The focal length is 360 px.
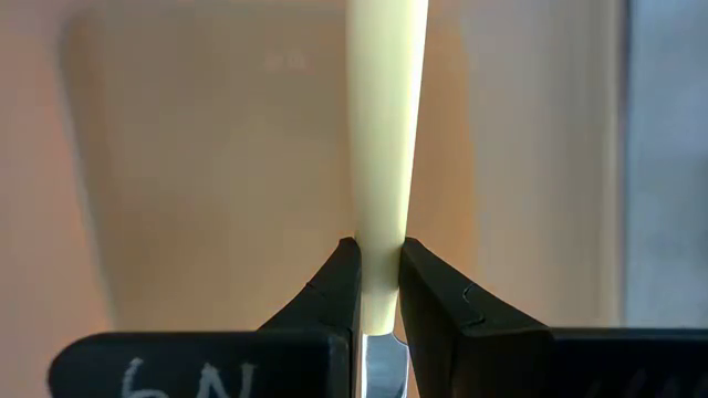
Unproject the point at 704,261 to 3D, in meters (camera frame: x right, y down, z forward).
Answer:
(0.229, 0.042, 0.231)

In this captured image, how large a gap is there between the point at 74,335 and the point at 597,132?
26.0 centimetres

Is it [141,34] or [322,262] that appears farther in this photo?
[322,262]

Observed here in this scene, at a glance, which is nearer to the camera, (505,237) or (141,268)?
(141,268)

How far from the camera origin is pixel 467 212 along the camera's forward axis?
6.99 inches

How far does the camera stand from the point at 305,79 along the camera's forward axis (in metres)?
0.149

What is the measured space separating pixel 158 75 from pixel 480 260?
16.5cm

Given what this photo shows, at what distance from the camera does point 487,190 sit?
0.586ft

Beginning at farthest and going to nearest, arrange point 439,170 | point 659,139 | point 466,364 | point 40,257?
point 659,139 → point 439,170 → point 40,257 → point 466,364

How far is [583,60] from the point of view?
187 mm

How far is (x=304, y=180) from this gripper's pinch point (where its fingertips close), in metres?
0.059

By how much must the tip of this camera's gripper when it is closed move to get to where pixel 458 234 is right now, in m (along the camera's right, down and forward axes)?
(0.042, 0.000, 0.069)

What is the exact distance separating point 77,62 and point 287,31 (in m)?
0.075

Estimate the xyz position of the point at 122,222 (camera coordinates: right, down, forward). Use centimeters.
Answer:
(-8.6, 0.9, 13.4)

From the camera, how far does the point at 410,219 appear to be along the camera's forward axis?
17.1cm

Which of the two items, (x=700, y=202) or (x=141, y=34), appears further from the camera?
(x=700, y=202)

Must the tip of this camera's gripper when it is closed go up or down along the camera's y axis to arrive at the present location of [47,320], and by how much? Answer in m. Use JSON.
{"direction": "down", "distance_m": 0.027}

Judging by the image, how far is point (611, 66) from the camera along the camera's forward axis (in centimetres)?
19.0

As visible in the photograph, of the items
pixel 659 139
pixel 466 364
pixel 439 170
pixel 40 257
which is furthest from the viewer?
pixel 659 139

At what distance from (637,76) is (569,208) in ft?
0.274

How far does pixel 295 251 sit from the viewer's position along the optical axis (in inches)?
6.11

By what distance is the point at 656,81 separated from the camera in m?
0.201

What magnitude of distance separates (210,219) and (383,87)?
0.308 feet

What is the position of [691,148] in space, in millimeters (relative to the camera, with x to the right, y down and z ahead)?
(207, -30, 216)

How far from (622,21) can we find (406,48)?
181 mm

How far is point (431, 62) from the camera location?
163 mm

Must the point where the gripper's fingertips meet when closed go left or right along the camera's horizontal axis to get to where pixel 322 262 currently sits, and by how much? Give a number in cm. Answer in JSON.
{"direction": "left", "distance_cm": 2.4}
